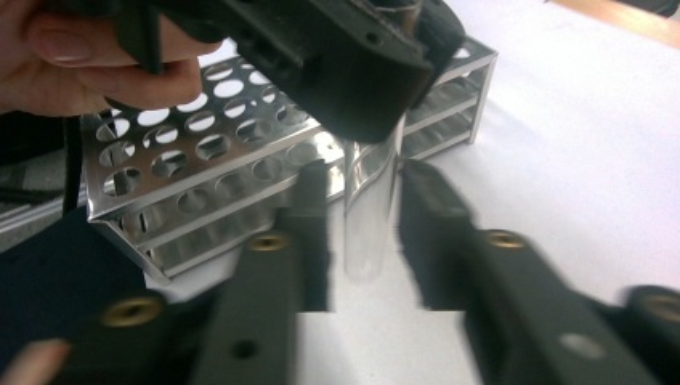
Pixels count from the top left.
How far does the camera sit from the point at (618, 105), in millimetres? The point at (618, 105) sits about 287 millimetres away.
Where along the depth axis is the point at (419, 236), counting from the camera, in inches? The camera is 3.2 inches from the point at (419, 236).
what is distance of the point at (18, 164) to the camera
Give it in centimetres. Maybe 120.8 centimetres.
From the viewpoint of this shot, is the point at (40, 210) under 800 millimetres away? no
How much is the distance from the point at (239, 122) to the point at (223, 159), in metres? They're about 0.028 metres apart.
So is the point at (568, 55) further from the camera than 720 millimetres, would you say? no
